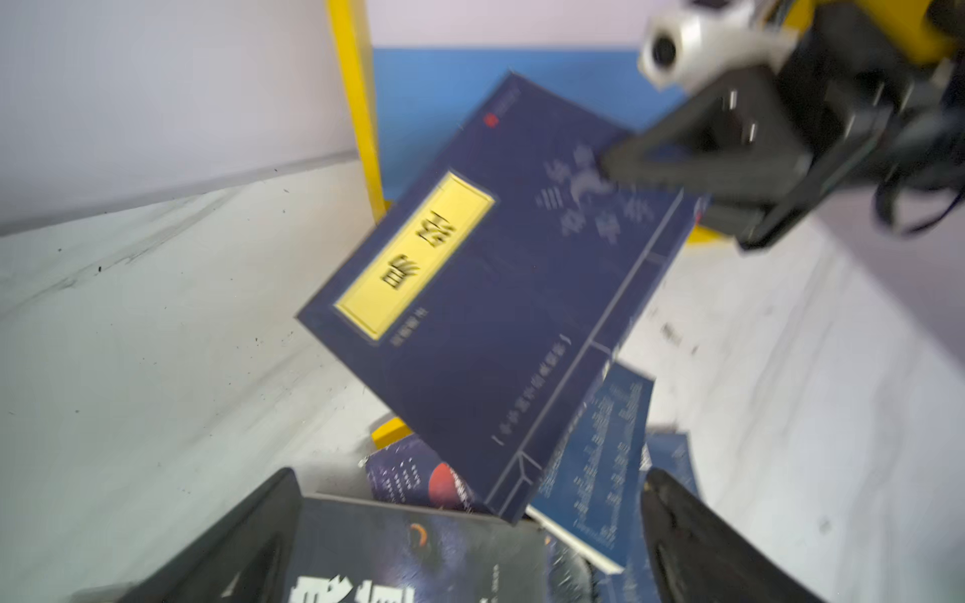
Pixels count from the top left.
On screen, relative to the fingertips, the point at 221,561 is lower.
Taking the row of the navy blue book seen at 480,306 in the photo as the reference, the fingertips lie below it.
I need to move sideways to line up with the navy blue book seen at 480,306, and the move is 5 mm to the right.
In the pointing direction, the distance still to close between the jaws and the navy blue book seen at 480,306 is 74 mm.
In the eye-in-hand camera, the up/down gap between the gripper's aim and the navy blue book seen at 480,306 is 15 mm up.
